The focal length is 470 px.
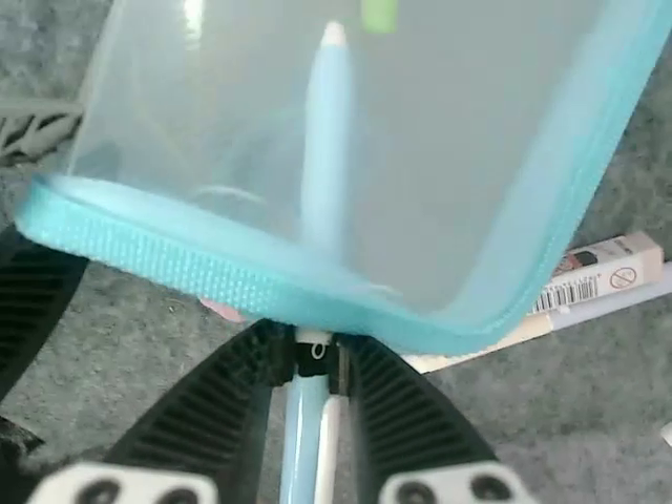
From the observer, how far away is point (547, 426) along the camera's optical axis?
9.64 inches

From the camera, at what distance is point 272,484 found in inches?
10.41

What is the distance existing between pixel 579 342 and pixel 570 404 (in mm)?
38

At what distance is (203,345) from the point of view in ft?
0.735

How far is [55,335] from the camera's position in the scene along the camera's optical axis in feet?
0.724

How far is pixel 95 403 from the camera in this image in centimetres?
24.1

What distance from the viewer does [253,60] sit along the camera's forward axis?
147 mm

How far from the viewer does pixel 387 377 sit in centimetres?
10.7

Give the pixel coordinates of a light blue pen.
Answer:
[327,138]

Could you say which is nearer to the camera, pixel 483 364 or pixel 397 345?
pixel 397 345

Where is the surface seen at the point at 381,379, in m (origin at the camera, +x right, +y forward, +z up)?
(0.008, 0.107, -0.029)

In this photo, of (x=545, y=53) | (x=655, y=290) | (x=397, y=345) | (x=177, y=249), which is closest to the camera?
(x=177, y=249)

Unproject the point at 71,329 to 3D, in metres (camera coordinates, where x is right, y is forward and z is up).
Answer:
(-0.127, 0.220, -0.035)

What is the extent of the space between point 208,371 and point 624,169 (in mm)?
173

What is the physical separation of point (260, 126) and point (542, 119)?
0.305 ft

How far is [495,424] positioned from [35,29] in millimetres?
262

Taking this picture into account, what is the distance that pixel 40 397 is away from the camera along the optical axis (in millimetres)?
238

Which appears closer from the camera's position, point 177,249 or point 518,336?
point 177,249
